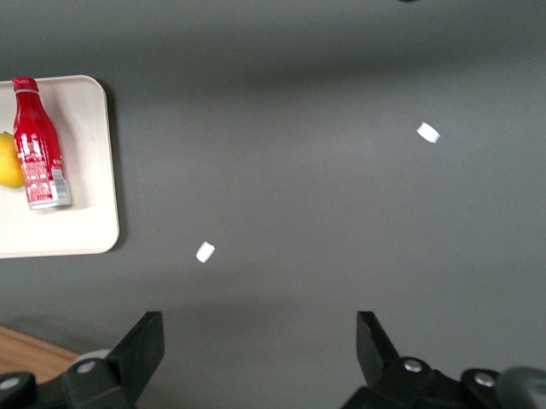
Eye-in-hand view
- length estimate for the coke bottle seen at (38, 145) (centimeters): 18.4
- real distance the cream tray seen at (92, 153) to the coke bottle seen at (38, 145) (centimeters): 6.7
